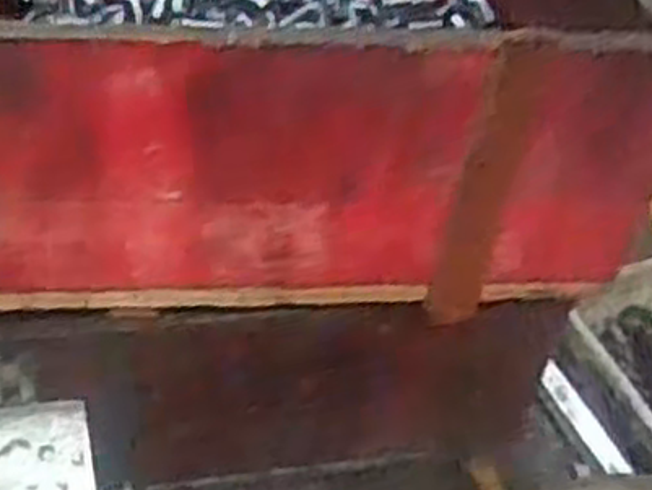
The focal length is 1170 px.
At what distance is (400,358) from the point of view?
667 mm

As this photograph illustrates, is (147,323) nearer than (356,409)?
Yes

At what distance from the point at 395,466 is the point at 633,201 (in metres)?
0.222

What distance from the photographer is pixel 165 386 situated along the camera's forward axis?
63.4 centimetres

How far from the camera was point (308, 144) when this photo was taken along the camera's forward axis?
1.807ft

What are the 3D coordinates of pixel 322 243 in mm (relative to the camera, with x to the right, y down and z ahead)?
(-2, -1, 590)

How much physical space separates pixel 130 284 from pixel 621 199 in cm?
25.2

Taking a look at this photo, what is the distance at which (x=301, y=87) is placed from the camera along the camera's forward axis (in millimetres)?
532

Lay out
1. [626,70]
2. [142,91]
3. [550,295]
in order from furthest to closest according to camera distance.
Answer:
[550,295], [626,70], [142,91]

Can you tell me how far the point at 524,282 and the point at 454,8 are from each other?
20.3cm

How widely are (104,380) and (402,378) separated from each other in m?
0.175

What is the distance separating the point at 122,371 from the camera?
0.609 meters

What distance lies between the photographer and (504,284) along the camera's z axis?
2.101ft

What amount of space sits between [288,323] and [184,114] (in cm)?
16.3

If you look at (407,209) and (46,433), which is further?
(407,209)

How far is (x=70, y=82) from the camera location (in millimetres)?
484

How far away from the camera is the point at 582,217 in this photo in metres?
0.612

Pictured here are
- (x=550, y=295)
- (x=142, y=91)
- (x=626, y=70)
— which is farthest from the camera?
(x=550, y=295)

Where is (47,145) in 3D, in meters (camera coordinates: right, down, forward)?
(-0.120, -0.043, 0.503)

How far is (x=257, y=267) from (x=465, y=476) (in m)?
0.250

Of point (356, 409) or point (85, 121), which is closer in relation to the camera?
point (85, 121)

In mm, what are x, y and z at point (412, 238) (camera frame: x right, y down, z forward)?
(43, -3, 601)

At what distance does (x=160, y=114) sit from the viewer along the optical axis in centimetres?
50.0
